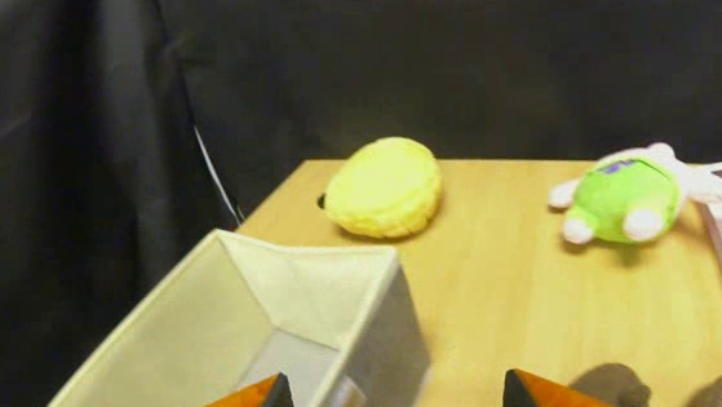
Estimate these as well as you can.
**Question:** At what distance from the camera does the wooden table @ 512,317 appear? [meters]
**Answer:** Approximately 0.410 meters.

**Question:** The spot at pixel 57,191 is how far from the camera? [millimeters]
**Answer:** The camera is 691 millimeters from the spot at pixel 57,191.

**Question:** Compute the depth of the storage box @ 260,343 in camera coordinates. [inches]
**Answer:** Close to 16.7 inches.

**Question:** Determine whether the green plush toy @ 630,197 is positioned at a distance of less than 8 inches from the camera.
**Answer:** no

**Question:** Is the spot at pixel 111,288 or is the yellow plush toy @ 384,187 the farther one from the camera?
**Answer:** Farther: the spot at pixel 111,288

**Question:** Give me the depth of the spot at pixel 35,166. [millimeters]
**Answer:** The spot at pixel 35,166 sits about 646 millimeters away.

